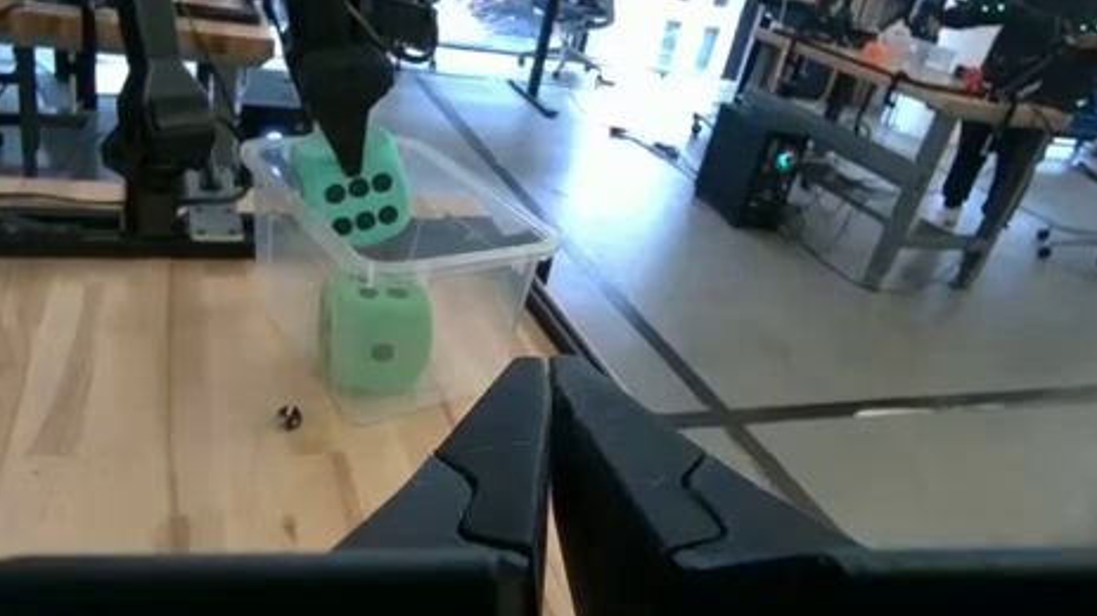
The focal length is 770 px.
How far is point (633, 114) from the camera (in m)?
4.679
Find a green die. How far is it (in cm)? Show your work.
Location: (358, 202)
Opposite edges: (305, 198), (404, 174)
Size in pixels = sqrt((404 - 305)^2 + (198 - 174)^2) = 102 px
Physical size: about 8.2 cm
Depth = focal length * physical size / size in pixels = 770 * 8.2 / 102 = 61.9 cm
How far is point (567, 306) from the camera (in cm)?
257.4
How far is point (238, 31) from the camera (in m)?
1.613
